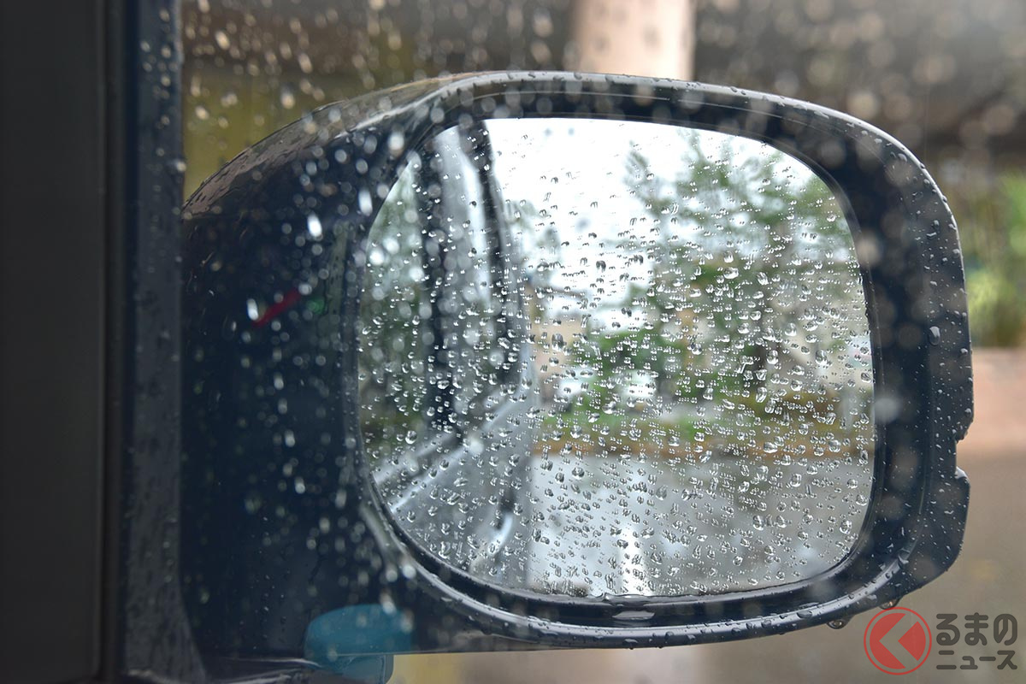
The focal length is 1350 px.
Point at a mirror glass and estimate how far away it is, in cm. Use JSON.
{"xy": [616, 360], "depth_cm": 44.4}
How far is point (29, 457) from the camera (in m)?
0.299
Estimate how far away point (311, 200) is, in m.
0.338
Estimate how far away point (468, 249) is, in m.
0.416
